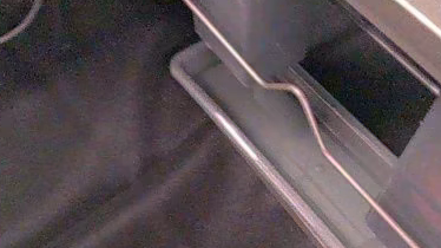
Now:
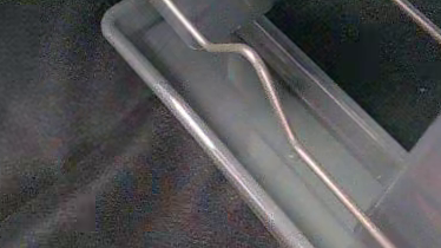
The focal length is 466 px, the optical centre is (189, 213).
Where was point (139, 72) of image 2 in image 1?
[199, 103]
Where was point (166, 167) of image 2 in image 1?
[219, 176]
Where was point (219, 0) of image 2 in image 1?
[268, 51]
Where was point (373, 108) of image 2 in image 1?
[383, 135]
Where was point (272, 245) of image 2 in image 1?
[302, 236]
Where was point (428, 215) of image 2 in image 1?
[415, 198]
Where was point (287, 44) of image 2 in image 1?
[315, 84]
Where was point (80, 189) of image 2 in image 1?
[151, 191]
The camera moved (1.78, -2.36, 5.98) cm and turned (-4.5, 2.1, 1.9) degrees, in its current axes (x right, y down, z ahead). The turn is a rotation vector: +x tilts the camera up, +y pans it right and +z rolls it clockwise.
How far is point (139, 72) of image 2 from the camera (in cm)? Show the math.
Same point in image 1: (199, 103)
Lens distortion: small
With the camera's turn undone = (199, 103) rotated by (4.5, -2.1, -1.9) degrees = (178, 64)
Parallax in x = 178 - 139 = 39 px
Pixels from centre = 178 - 189 = -11 px
Depth = (focal length · move right - pixels from centre · move ahead) / parallax = (466 · 1.78 - (-11) · 5.98) / 39 = (829.48 - (-65.78)) / 39 = 895.26 / 39 = 23.0 cm
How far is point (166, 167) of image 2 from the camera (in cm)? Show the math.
Same point in image 1: (219, 176)
Lens distortion: small
With the camera's turn undone = (219, 176) rotated by (4.5, -2.1, -1.9) degrees = (200, 138)
Parallax in x = 200 - 166 = 34 px
Pixels from centre = 200 - 189 = 11 px
Depth = (focal length · move right - pixels from centre · move ahead) / parallax = (466 · 1.78 - 11 · 5.98) / 34 = (829.48 - 65.78) / 34 = 763.7 / 34 = 22.5 cm
